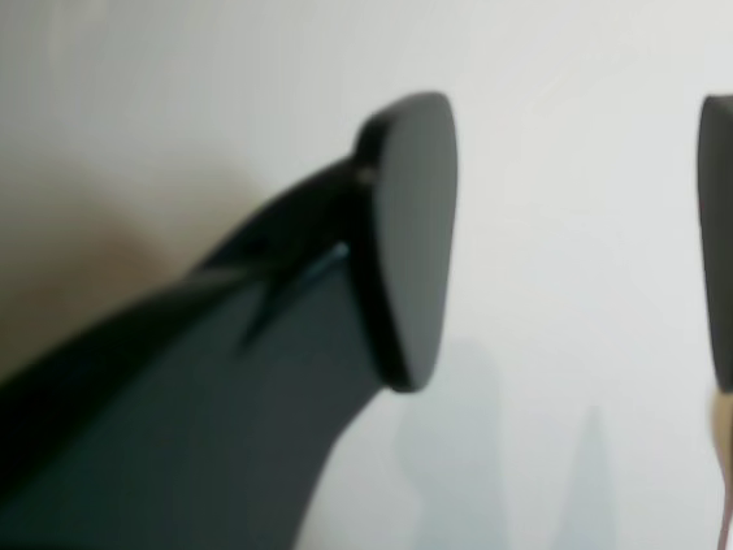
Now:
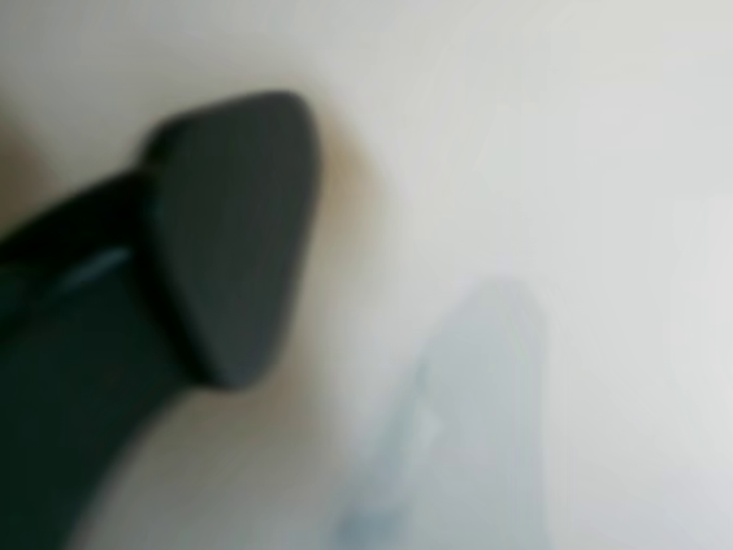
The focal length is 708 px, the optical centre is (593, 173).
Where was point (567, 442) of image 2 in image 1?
[544, 357]
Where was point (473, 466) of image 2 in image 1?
[463, 385]
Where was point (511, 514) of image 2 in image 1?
[500, 423]
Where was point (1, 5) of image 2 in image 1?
[46, 56]
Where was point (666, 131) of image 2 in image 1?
[610, 78]
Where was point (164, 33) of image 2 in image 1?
[175, 58]
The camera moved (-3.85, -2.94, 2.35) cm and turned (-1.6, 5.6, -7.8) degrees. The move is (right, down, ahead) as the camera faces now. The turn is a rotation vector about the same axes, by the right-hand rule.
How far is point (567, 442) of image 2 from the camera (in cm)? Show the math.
In image 1: (544, 357)
Lens distortion: small
Corrected for the turn = (544, 357) rotated by (1.6, -5.6, 7.8) degrees = (451, 325)
Shift in y = 325 - 442 = -117 px
Pixels from centre = 325 - 173 = 152 px
Depth = (focal length * move down - pixels from centre * move ahead) / shift = (708 * (-2.94) - 152 * 2.35) / (-117) = (-2081.52 - 357.2) / (-117) = -2438.72 / (-117) = 20.8 cm
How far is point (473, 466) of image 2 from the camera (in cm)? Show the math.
In image 1: (463, 385)
Lens distortion: small
Corrected for the turn = (463, 385) rotated by (1.6, -5.6, 7.8) degrees = (364, 344)
Shift in y = 344 - 466 = -122 px
Pixels from centre = 344 - 173 = 171 px
Depth = (focal length * move down - pixels from centre * move ahead) / shift = (708 * (-2.94) - 171 * 2.35) / (-122) = (-2081.52 - 401.85) / (-122) = -2483.37 / (-122) = 20.4 cm
